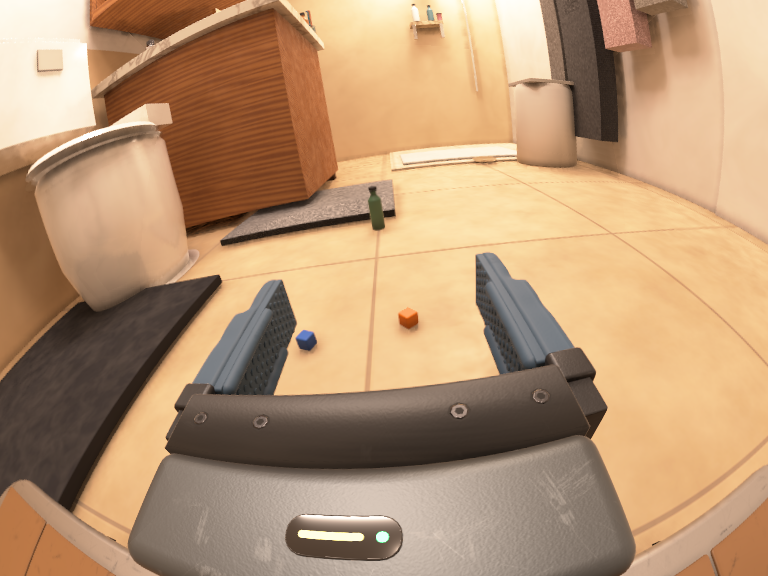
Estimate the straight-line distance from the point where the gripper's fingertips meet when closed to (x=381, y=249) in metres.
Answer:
0.571

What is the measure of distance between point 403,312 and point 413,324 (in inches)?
0.89

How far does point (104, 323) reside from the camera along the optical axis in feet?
1.807

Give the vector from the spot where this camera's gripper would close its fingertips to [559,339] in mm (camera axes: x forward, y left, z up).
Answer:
(-71, -55, -14)

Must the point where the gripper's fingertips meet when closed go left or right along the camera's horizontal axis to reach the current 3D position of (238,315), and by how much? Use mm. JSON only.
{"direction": "left", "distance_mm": 61}

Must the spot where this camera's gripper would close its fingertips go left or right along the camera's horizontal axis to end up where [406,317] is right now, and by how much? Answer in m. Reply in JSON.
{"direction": "right", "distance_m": 0.033}

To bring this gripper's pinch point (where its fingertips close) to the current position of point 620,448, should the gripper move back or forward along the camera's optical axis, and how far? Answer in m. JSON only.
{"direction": "forward", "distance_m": 0.060}

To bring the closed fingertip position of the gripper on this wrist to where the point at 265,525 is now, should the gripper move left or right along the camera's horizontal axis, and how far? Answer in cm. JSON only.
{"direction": "left", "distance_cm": 1.8}

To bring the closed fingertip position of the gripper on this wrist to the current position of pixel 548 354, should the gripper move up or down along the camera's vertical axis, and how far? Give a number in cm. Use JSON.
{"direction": "down", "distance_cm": 1.7}

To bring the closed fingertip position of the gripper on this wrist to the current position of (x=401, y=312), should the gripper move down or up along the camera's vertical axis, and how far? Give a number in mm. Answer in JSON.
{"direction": "down", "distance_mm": 34}

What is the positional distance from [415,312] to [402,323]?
2.5 cm

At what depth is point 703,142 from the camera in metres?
0.651

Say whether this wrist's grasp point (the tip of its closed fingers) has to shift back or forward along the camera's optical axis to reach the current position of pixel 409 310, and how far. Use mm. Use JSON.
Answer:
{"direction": "forward", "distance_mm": 292}

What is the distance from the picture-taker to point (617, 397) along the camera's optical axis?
265mm

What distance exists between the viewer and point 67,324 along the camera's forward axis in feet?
1.934

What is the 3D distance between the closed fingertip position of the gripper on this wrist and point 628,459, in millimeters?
291

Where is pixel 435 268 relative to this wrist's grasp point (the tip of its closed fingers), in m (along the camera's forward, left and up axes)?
(0.442, -0.102, 0.039)

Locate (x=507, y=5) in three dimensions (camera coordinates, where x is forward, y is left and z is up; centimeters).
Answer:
(181.0, -110.9, 253.7)

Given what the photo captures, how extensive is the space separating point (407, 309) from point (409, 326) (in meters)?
0.026

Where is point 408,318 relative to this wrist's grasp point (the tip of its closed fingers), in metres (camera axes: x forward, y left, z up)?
(0.279, -0.036, -0.041)
